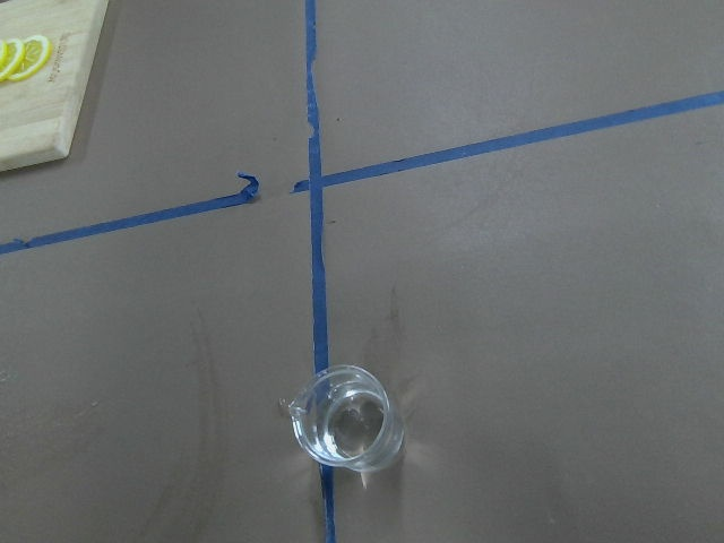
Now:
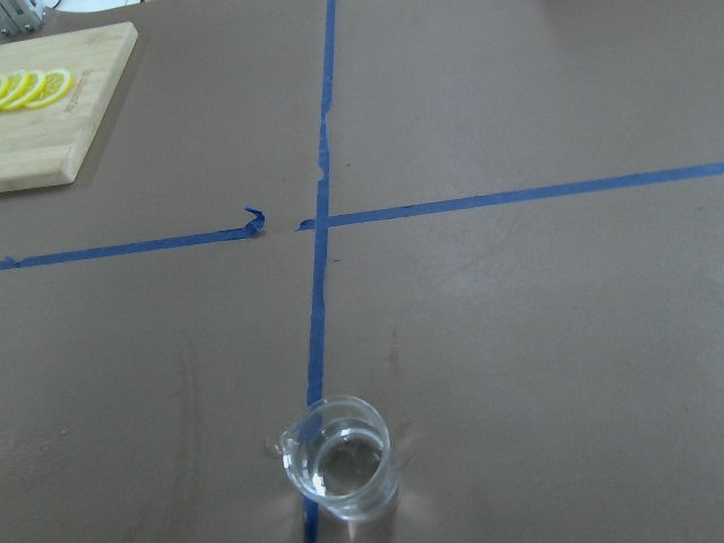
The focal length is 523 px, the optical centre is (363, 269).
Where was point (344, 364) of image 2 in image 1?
[347, 326]
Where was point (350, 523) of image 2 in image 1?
[361, 473]
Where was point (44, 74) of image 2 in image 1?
[22, 42]
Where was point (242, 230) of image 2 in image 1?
[238, 196]
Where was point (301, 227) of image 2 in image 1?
[295, 190]
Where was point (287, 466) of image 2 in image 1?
[298, 436]
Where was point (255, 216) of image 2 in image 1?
[249, 182]
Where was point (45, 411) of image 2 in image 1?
[74, 386]
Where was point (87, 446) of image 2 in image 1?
[117, 416]
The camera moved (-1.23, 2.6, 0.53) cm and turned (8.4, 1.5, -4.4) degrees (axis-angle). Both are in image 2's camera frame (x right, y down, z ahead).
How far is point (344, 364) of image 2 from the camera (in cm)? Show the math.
Same point in image 1: (347, 326)
Lens distortion: small
Without the rotation = (347, 326) rotated by (-8.4, -1.5, 4.4) degrees = (325, 403)
Parallax in y = 403 - 364 = 39 px
Pixels from centre = 403 - 269 = 134 px
Depth = (focal length × move down - pixels from centre × move ahead) / parallax = (523 × 2.6 - 134 × 0.53) / 39 = (1359.8 - 71.02) / 39 = 1288.78 / 39 = 33.0 cm
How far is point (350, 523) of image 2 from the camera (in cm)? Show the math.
Same point in image 1: (361, 473)
Lens distortion: small
Without the rotation = (361, 473) rotated by (-8.4, -1.5, 4.4) degrees = (327, 566)
Parallax in y = 566 - 523 = 43 px
Pixels from centre = 566 - 269 = 297 px
Depth = (focal length × move down - pixels from centre × move ahead) / parallax = (523 × 2.6 - 297 × 0.53) / 43 = (1359.8 - 157.41) / 43 = 1202.39 / 43 = 28.0 cm
